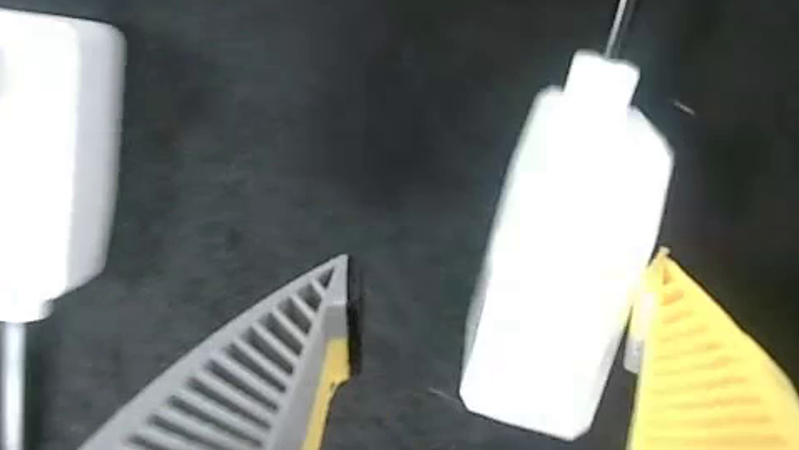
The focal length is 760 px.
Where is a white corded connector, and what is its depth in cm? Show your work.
Position in the image: (569, 248)
Endpoints: (520, 428), (622, 62)
Size in pixels = √((622 - 520)² + (428 - 62)²) = 380 px
True size ≈ 6.0 cm
Depth = focal length × true size / size in pixels = 760 × 6.0 / 380 = 12.0 cm
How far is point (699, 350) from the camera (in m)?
0.102
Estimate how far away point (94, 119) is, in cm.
13.3
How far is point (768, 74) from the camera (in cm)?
13.3
